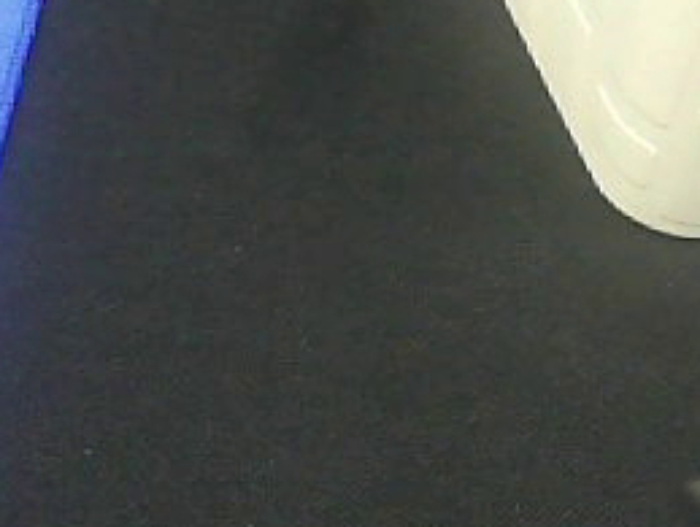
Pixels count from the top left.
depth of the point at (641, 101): 0.382 meters.
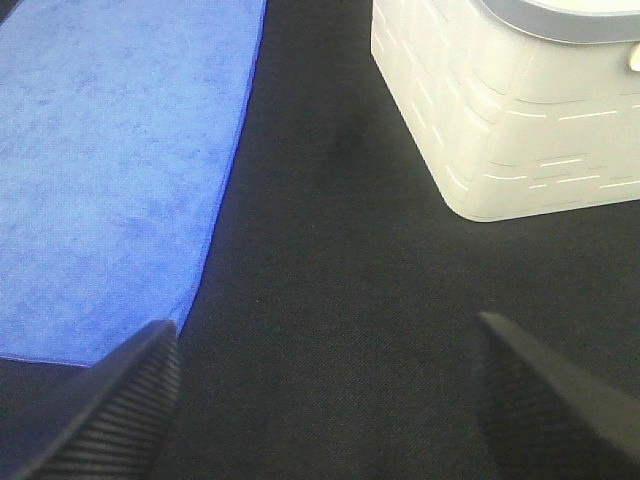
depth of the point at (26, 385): 0.333 meters.
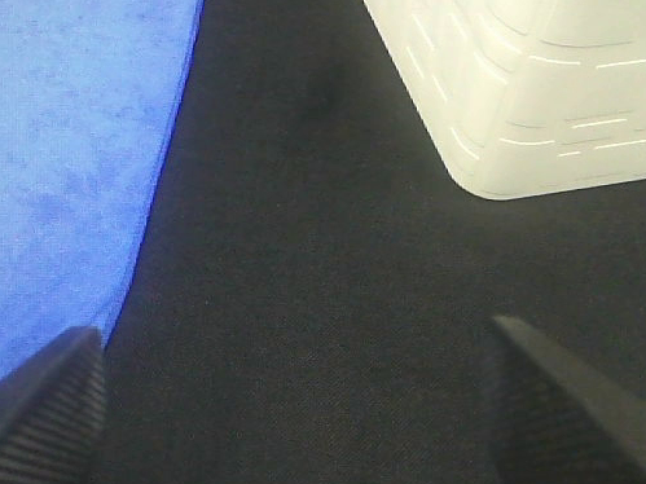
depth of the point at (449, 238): 0.401 meters.
